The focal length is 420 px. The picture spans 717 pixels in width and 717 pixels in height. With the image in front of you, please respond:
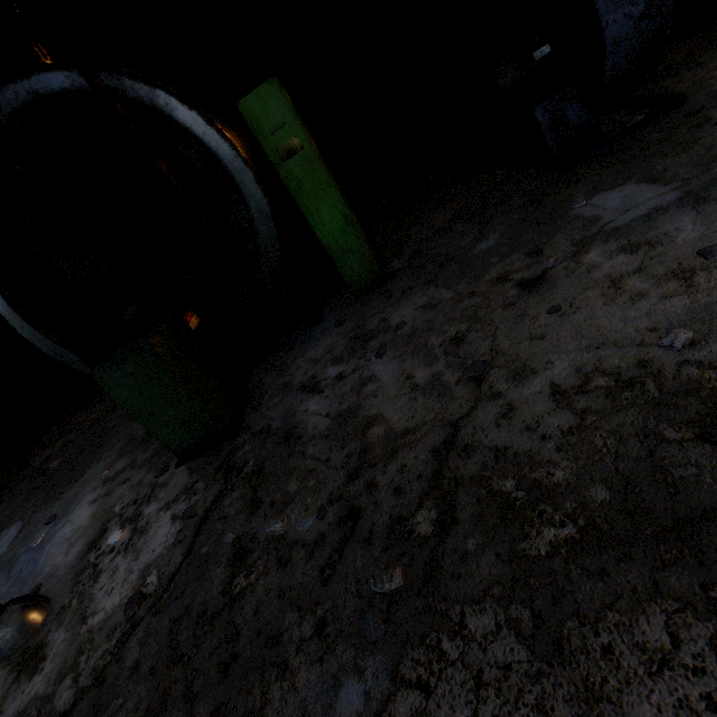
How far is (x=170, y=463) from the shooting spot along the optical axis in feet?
15.0

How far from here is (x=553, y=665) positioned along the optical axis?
1583 mm

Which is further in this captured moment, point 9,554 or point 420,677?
point 9,554

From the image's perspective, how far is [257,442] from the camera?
394 centimetres

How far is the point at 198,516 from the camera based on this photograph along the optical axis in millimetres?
3500

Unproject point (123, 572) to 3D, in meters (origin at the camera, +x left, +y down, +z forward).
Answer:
(2.02, 1.84, 3.44)

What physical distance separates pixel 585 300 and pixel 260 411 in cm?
315

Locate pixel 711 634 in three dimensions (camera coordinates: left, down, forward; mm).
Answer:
(-1207, 949, 1448)

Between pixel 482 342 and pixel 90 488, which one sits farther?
pixel 90 488

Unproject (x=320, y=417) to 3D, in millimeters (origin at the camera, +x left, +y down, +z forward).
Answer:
(350, 541, 3715)

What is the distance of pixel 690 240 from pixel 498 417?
6.23 ft

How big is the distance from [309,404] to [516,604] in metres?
2.54

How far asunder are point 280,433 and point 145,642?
1.82 meters

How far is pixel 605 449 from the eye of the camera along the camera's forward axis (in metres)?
2.15

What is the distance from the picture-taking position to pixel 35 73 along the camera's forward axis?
153 inches

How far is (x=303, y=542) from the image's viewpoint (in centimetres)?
268

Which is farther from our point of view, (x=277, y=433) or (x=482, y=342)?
(x=277, y=433)

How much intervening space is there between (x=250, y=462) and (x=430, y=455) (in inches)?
71.2

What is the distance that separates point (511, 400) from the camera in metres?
2.72

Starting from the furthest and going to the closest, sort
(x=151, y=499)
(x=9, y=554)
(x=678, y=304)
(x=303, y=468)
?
(x=9, y=554)
(x=151, y=499)
(x=303, y=468)
(x=678, y=304)

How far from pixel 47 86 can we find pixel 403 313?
4058mm

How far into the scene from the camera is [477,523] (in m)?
2.18

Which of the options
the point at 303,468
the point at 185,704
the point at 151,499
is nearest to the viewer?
the point at 185,704
